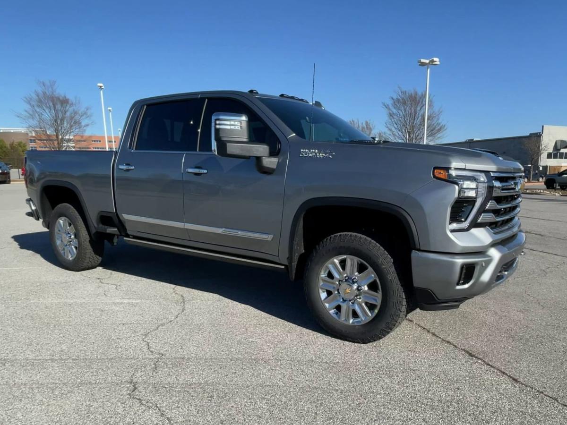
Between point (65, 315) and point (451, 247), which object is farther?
point (65, 315)

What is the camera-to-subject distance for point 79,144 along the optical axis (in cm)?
3884

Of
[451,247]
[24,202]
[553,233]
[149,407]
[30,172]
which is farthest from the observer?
[24,202]

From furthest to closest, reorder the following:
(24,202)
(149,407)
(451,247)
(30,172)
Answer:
1. (24,202)
2. (30,172)
3. (451,247)
4. (149,407)

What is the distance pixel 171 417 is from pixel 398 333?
6.47ft

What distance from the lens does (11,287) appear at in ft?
15.1

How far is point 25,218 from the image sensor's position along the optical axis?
1048cm

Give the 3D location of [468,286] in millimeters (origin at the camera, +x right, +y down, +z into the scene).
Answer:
(1266, 511, 2979)

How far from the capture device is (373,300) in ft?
10.5

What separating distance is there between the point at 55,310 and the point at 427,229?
11.1 feet

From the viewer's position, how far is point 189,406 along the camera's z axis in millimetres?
2449

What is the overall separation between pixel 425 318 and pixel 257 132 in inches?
89.3

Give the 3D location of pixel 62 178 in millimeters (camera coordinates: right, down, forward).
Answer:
(-2714, -416, 5144)

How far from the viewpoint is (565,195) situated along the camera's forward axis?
78.5ft

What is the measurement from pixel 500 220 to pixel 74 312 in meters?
3.69

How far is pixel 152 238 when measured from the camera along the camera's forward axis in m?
4.57

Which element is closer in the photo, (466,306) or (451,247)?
(451,247)

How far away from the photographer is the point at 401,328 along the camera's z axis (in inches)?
144

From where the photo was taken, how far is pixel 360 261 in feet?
10.6

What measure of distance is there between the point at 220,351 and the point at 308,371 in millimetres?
678

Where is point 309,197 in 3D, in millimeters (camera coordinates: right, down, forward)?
(200, -121, 3347)

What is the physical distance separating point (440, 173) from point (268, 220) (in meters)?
1.41

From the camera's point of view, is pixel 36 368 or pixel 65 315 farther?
pixel 65 315
